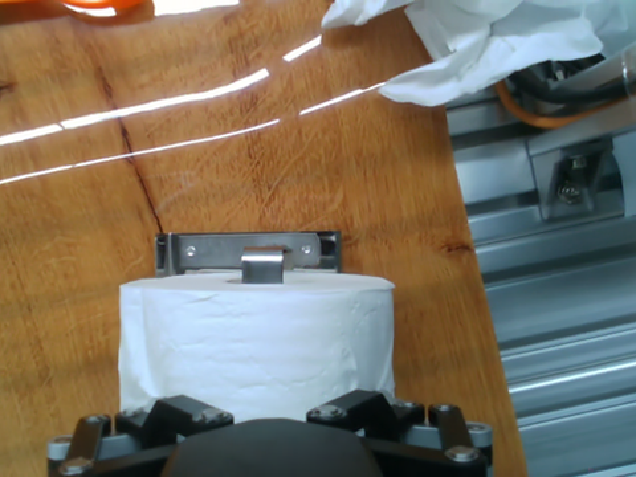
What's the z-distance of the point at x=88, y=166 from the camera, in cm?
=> 32.8 cm
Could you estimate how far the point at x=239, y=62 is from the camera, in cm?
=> 33.3 cm
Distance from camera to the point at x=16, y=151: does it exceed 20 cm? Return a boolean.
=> True
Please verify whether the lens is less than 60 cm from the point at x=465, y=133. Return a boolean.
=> True
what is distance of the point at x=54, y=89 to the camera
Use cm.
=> 32.6 cm
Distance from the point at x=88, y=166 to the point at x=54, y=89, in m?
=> 0.047 m
